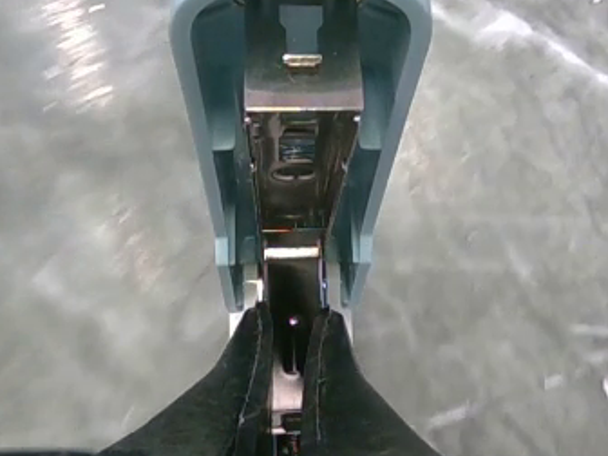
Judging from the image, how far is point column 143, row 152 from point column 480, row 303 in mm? about 119 millimetres
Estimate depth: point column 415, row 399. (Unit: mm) about 226 millimetres
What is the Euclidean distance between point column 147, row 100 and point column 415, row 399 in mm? about 130 millimetres
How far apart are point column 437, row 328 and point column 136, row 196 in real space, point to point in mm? about 106 millimetres
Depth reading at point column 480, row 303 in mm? about 226 millimetres
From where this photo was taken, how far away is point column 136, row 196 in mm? about 234 millimetres
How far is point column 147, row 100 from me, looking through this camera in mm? about 236 millimetres
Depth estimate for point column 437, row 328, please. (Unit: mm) about 227 millimetres
